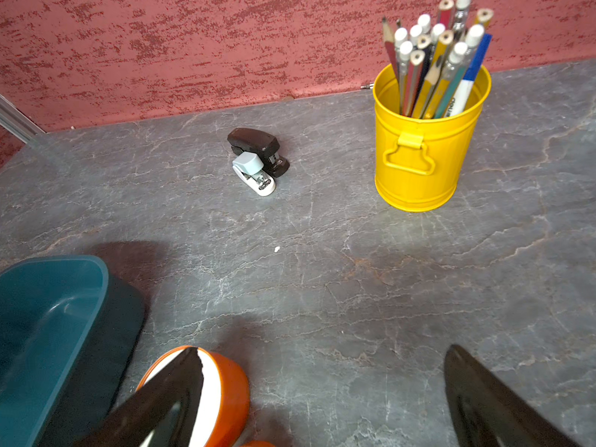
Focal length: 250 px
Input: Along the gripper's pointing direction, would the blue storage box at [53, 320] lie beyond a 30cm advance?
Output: No.
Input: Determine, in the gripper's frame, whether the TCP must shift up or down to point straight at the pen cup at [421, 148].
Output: You'd move up.
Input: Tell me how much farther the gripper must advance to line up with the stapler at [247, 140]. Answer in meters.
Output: Around 0.283m forward.
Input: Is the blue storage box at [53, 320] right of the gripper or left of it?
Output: Looks like left.
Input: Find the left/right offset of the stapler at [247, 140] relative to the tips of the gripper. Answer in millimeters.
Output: Looks like 99mm left.
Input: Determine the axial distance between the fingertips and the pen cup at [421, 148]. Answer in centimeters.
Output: About 14.4cm, forward only.
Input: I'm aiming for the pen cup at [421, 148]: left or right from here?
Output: Right, I think.
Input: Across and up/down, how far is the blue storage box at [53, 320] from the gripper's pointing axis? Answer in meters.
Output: You'd move 0.307m left and 0.140m down.
